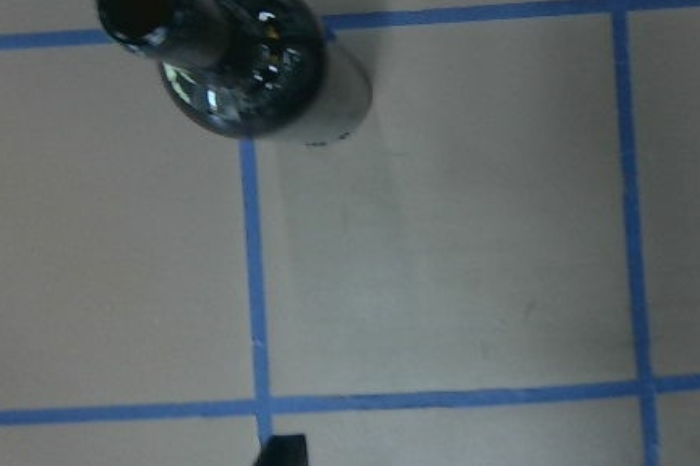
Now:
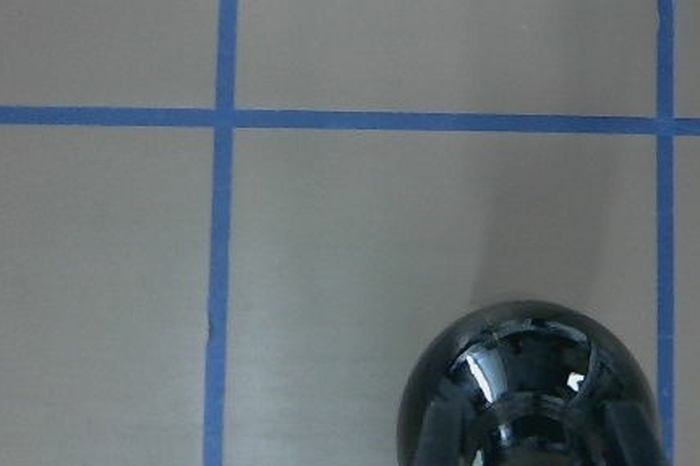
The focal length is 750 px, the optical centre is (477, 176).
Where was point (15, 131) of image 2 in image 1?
[454, 29]
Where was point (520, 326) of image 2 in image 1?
out of view
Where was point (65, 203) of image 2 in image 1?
[500, 85]
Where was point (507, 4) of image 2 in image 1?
out of view
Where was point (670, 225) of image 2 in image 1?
out of view
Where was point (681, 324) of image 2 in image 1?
out of view
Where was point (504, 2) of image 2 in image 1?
out of view
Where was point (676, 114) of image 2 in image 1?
out of view
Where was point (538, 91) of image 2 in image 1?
out of view
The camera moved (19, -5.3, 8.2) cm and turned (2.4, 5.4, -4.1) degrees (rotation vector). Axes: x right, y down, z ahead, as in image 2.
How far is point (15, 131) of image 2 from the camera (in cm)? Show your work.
Match in image 1: (454, 29)
Lens distortion: small
Corrected for the turn = (454, 29) rotated by (-2.4, -5.4, 4.1) degrees = (393, 57)
Shift in x = 393 - 15 = 378 px
Pixels from centre = 393 - 477 = -84 px
Depth = (focal length * move right - pixels from centre * move ahead) / shift = (750 * 19 - (-84) * 8.2) / 378 = (14250 - (-688.8)) / 378 = 14938.8 / 378 = 39.5 cm
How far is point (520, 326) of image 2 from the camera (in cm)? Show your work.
Match in image 1: out of view, so can't triangulate
Depth by eye ~ 20.0 cm
